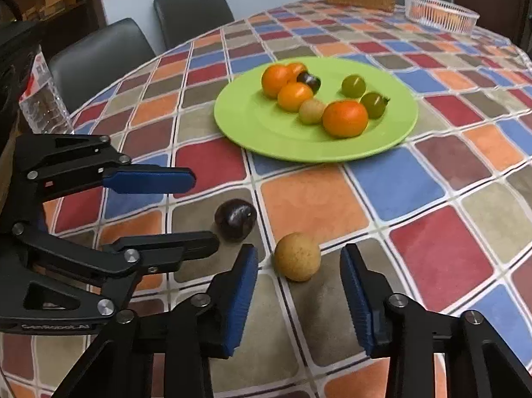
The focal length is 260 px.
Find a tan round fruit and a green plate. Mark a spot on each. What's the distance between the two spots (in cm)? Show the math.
Tan round fruit: at (295, 254), depth ≈ 14.3 cm
Green plate: at (246, 115), depth ≈ 26.3 cm
Offset in the image plane ≈ 12.0 cm
Depth offset = 26.3 - 14.3 = 12.0 cm
Total distance = √(offset in the image plane² + depth offset²) = √(12.0² + 12.0²) = 17.0 cm
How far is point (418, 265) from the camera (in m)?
0.155
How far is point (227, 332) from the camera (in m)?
0.069
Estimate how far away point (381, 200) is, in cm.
19.4
